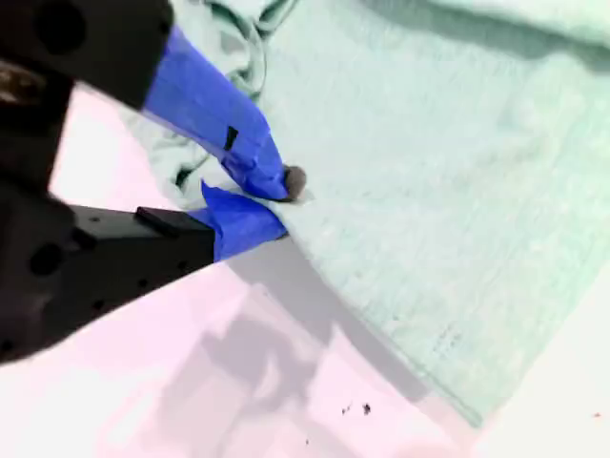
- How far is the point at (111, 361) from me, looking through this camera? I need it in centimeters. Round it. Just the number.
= 19
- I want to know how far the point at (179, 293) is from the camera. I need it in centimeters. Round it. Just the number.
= 19
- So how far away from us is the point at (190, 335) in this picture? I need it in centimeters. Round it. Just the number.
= 18
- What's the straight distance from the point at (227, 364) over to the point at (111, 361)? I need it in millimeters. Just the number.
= 60
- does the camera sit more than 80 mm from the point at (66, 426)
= yes
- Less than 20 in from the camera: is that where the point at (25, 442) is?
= yes
